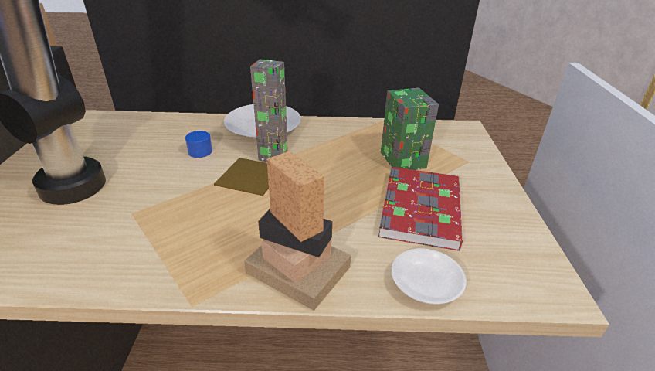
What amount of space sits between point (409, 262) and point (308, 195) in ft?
0.656

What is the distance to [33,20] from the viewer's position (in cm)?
53.3

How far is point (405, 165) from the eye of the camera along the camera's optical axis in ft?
2.494

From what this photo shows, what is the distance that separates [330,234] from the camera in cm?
52.3

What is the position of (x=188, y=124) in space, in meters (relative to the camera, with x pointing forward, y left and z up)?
(0.910, 0.307, 0.135)

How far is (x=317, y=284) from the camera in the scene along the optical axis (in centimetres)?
50.9

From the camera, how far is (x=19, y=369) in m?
0.824

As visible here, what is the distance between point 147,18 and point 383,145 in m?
0.708

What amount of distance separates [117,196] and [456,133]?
0.677 meters

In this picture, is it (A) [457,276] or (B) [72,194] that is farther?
(B) [72,194]

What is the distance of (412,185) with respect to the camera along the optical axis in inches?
27.51

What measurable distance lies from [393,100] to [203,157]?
14.70 inches

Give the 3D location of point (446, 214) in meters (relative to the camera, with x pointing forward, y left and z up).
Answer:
(0.637, -0.184, -0.045)

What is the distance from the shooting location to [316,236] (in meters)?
0.489

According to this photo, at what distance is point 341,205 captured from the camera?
2.235 ft

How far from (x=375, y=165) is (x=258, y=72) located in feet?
0.896

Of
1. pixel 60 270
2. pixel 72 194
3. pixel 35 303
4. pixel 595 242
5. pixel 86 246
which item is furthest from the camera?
pixel 595 242

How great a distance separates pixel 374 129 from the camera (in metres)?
0.907

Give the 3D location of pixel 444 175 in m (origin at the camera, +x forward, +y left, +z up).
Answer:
(0.726, -0.205, 0.017)

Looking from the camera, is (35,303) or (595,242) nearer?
(35,303)

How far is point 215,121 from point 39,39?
400 millimetres

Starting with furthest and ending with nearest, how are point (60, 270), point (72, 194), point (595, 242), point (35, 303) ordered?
point (595, 242) > point (72, 194) > point (60, 270) > point (35, 303)
